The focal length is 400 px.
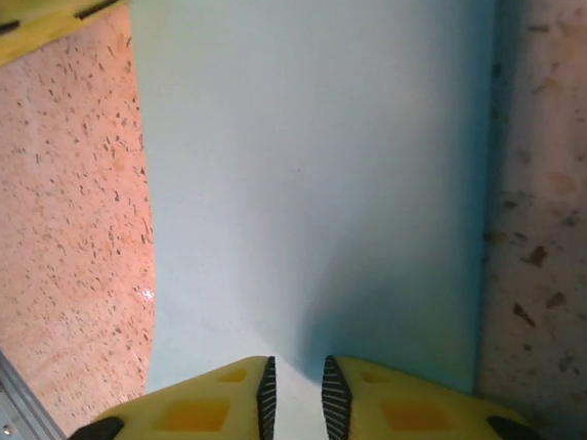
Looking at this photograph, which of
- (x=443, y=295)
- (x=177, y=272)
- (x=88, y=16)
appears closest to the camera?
(x=443, y=295)

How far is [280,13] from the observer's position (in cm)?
7.6

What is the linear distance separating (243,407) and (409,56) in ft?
0.206

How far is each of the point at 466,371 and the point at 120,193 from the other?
11.1 cm

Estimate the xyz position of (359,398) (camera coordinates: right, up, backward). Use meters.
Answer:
(0.011, -0.030, -0.067)

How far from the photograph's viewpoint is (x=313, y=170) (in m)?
0.082

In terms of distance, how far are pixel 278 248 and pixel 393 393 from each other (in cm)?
4.0

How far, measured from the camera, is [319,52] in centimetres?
7.3

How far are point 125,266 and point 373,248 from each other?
9.8 cm

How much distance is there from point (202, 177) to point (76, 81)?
0.063 meters

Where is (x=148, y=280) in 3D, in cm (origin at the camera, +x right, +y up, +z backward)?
(-4.9, -2.0, -13.4)

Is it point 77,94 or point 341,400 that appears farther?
point 77,94

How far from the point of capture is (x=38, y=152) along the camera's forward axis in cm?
16.2

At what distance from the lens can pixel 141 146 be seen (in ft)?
0.379

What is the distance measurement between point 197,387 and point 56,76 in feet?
0.391

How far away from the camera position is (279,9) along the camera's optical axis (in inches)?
2.99

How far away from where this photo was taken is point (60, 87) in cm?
13.6

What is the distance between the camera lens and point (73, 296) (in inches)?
7.06

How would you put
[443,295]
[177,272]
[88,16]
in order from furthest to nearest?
[177,272] → [88,16] → [443,295]

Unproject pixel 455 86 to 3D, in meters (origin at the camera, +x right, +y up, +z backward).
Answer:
(0.025, 0.020, -0.061)

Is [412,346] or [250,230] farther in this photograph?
[250,230]

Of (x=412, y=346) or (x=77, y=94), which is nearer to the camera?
(x=412, y=346)

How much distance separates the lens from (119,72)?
4.46 inches
